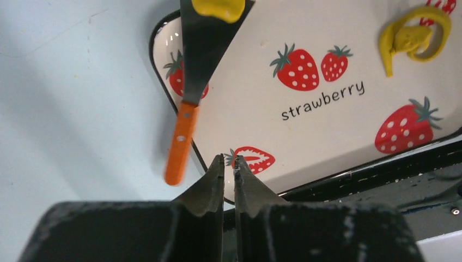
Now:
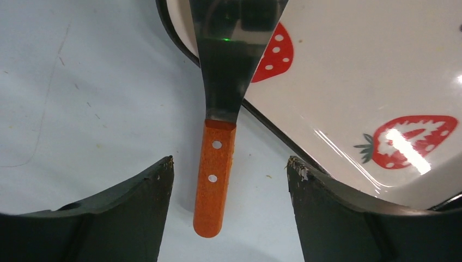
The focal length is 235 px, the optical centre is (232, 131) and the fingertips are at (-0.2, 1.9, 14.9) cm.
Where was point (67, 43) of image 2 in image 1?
[100, 15]
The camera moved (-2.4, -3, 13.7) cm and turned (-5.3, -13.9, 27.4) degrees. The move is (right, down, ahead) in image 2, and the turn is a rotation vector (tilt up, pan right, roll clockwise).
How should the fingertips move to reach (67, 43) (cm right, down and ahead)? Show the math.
In image 1: (100, 15)
Lens distortion: small
Corrected for the turn = (100, 15) rotated by (5.3, 13.9, -27.4) degrees = (124, 60)
Parallax in x = 124 − 67 = 57 px
Pixels from centre = 124 − 232 = -108 px
Depth = (focal length × move right − pixels from centre × move ahead) ÷ parallax = (235 × (-2.4) − (-108) × 13.7) ÷ 57 = (-564 − (-1479.6)) ÷ 57 = 915.6 ÷ 57 = 16.1 cm
Right of the camera = (x − centre x) × depth ÷ focal length = (67 − 232) × 16.1 ÷ 235 = -11.3 cm
Down from the camera = (y − centre y) × depth ÷ focal length = (43 − 131) × 16.1 ÷ 235 = -6.0 cm
From the fingertips = (right, down, depth) − fingertips = (-11.3, -6.0, 16.1) − (-0.2, 1.9, 14.9) = (-11.1, -7.9, 1.2) cm
Between the fingers? no
